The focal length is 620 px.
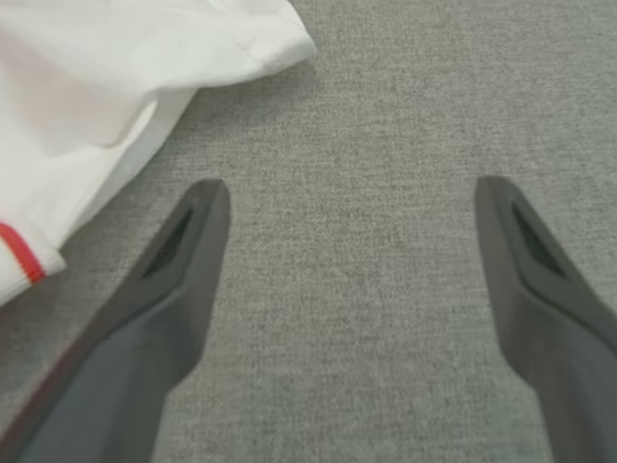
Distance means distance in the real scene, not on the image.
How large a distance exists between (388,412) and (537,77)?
0.399 ft

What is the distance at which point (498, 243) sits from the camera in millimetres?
90

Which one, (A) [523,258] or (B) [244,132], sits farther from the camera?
(B) [244,132]

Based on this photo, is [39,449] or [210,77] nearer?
[39,449]

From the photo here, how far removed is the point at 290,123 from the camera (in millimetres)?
186

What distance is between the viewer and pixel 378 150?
0.180 m

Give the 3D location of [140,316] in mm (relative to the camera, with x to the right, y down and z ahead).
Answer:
(-20, 10, 77)

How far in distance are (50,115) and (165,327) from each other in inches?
4.30

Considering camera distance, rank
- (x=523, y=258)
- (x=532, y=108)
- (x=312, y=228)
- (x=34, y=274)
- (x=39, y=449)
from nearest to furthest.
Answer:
(x=39, y=449)
(x=523, y=258)
(x=34, y=274)
(x=312, y=228)
(x=532, y=108)

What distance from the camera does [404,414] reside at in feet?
0.461

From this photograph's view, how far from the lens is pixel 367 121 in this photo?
0.612ft

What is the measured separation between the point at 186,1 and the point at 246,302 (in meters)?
0.109

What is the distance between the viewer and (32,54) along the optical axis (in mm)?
165

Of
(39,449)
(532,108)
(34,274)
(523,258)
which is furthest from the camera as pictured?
(532,108)

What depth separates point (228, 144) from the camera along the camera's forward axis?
7.18 inches

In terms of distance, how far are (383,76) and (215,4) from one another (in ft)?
0.205

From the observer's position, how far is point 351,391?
0.470 ft

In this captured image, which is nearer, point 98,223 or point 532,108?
point 98,223

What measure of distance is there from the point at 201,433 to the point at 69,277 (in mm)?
52

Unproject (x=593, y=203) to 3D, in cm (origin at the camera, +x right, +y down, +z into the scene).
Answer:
(7.9, -0.8, 16.9)

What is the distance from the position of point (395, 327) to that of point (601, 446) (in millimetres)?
87

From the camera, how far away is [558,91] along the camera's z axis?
0.194 meters

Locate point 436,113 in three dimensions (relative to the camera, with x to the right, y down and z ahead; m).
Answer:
(0.040, -0.037, 0.188)
